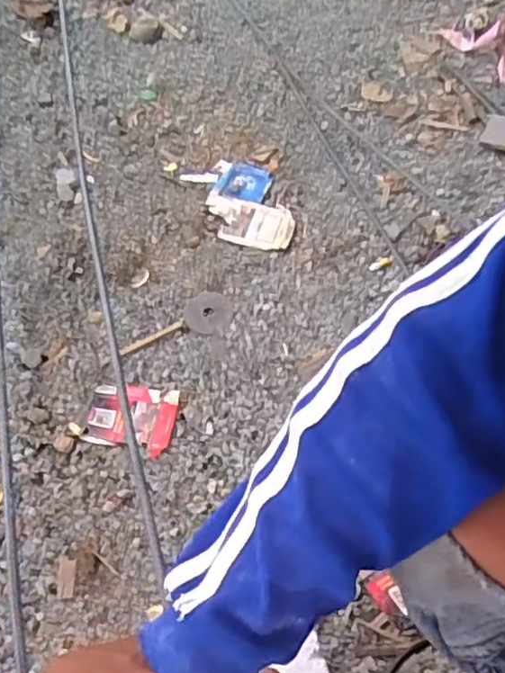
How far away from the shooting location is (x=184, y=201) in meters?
0.996

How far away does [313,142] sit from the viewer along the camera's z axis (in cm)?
105.7

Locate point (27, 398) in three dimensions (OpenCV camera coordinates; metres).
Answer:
(-0.285, 0.079, 0.810)

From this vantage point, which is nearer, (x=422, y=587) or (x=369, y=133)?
(x=422, y=587)

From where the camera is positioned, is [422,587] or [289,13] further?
[289,13]

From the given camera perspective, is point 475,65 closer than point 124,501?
No

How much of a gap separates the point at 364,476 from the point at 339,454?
0.014 meters

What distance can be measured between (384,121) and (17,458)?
2.538 ft

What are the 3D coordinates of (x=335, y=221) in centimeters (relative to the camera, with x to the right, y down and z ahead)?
(12.1, -16.6, 96.7)

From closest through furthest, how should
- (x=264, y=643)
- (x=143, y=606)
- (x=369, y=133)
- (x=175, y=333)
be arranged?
(x=264, y=643)
(x=143, y=606)
(x=175, y=333)
(x=369, y=133)

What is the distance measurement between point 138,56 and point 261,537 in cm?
106.7

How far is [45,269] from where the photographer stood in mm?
920

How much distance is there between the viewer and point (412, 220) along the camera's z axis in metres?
0.961

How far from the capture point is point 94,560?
698mm

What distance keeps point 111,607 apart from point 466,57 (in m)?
1.072

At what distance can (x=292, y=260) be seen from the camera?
0.928 m

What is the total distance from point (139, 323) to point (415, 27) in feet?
2.650

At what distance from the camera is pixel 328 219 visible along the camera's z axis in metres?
0.974

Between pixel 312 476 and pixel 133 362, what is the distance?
1.873 ft

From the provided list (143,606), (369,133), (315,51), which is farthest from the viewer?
(315,51)

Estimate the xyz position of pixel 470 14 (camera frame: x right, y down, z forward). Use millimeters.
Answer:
(408, -601, 1264)

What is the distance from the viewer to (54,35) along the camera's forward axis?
1188mm

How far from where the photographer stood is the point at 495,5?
4.200 ft
